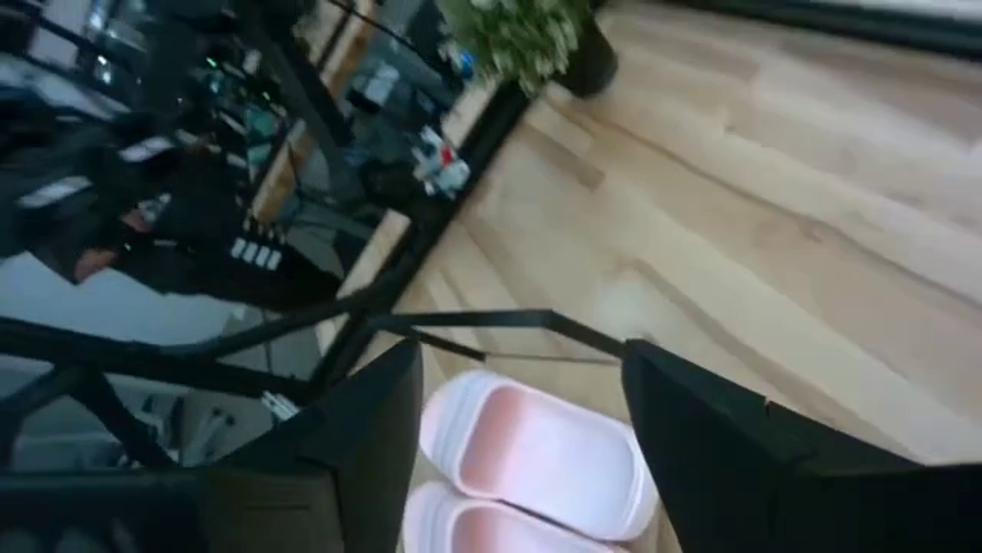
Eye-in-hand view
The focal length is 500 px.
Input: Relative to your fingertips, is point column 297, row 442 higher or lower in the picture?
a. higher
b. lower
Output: b
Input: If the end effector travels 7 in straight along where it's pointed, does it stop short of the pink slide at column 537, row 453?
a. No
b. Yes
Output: b
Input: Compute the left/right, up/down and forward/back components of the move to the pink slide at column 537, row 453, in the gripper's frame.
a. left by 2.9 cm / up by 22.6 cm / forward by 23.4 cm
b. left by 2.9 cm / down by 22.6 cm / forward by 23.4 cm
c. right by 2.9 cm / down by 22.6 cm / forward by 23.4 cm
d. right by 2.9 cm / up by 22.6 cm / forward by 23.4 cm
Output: c
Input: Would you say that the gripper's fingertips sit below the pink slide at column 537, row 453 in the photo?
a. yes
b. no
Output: b
